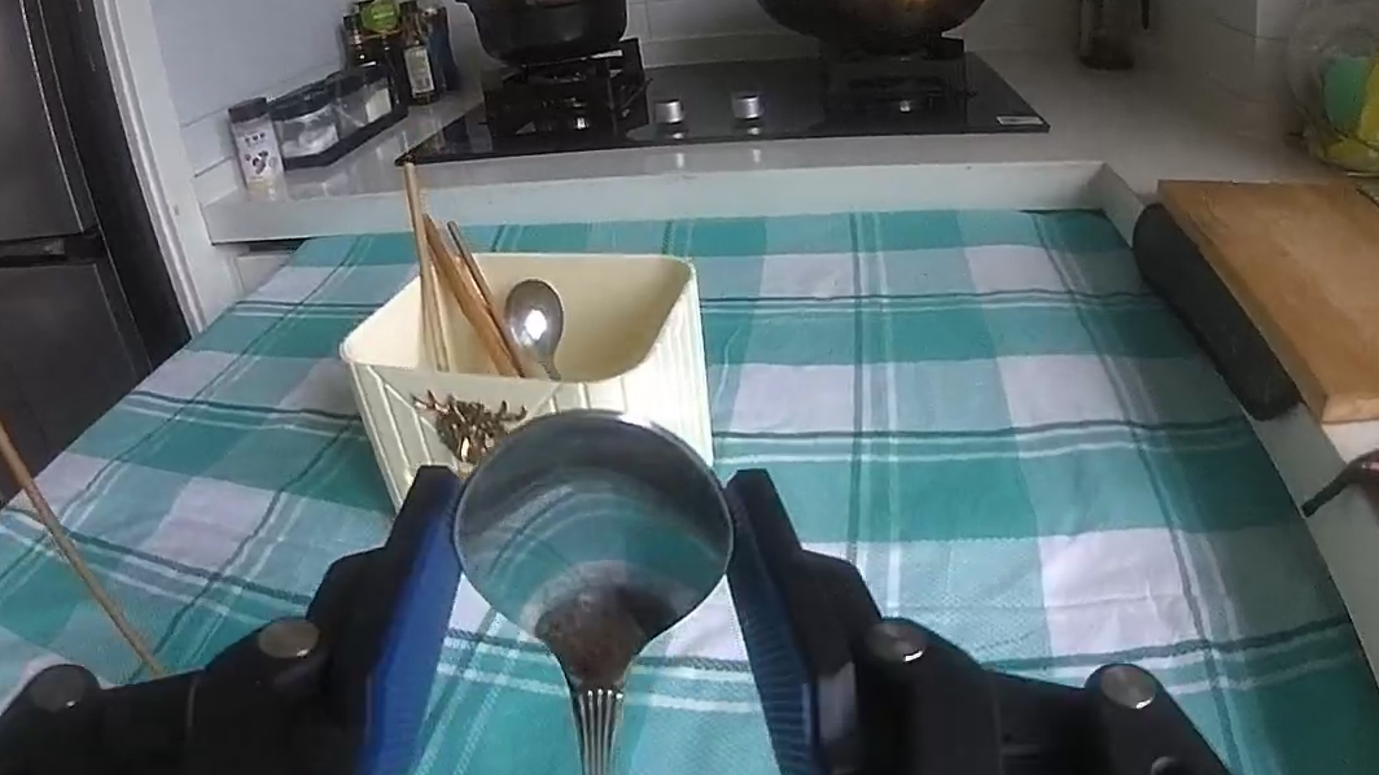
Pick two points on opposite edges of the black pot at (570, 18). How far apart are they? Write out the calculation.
Real span ≈ 20.0 cm
Opposite edges: (476, 23), (626, 15)
Span in pixels = √((626 - 476)² + (23 - 15)²) = 150 px
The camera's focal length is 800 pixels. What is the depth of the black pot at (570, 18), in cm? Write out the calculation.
Depth = focal length × real span / span in pixels = 800 × 20.0 / 150 = 106.7 cm
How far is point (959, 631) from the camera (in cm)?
31.0
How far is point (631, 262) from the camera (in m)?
0.44
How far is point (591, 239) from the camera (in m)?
0.77
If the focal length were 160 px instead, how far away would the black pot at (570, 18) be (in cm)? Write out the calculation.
Depth = focal length × real span / span in pixels = 160 × 20.0 / 150 = 21.3 cm
